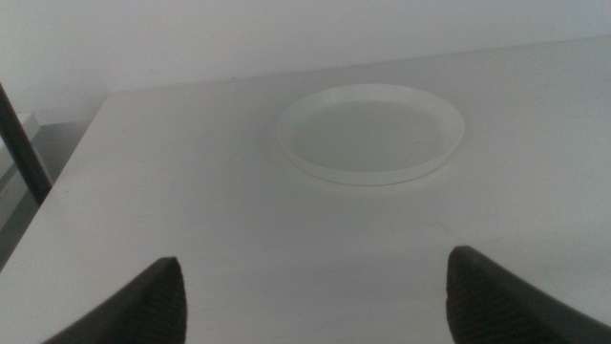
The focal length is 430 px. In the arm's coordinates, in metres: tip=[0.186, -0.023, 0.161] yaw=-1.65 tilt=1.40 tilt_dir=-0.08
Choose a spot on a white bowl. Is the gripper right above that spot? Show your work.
White bowl: pixel (370, 133)
Going straight down, the gripper lands: below the image
Error right in the image ≈ 0.060 m
Error up in the image ≈ 0.321 m
Image right, in the arm's axes = (cos(yaw), sin(yaw)) = (cos(-1.65), sin(-1.65)) = (-0.079, -0.997)
Image up, in the arm's axes = (-sin(yaw), cos(yaw)) = (0.997, -0.079)
Move = error right · image right + error up · image up = 0.060 · (-0.079, -0.997) + 0.321 · (0.997, -0.079) = (0.315, -0.085) m
Goal = tip + move = (0.186, -0.023) + (0.315, -0.085) = (0.501, -0.108) m
Length of the move = √(0.315² + (-0.085)²) = 0.326 m
Lined up (within 0.02 m)? 0.326 ≥ 0.02, so no
